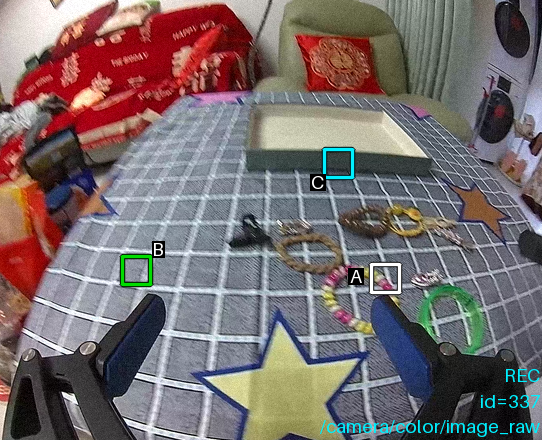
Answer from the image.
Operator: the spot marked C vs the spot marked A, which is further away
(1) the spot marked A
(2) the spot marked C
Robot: (2)
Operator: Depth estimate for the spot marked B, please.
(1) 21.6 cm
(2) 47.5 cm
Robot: (1)
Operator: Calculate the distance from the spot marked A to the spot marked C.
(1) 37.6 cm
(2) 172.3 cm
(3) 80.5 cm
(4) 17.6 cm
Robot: (4)
